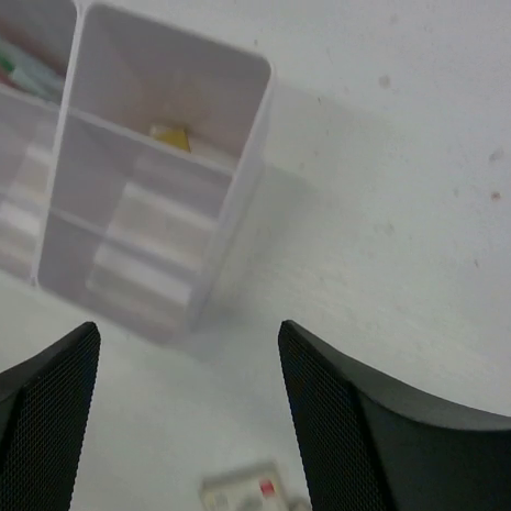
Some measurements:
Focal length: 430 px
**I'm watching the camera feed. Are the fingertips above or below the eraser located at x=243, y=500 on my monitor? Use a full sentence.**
The fingertips appear above the eraser located at x=243, y=500 in the image.

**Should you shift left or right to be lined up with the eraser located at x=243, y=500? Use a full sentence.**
With the gripper as reference, the eraser located at x=243, y=500 sits to the right.

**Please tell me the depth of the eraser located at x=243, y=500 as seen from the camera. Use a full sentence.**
The z-distance from the camera to the eraser located at x=243, y=500 is 28 cm.

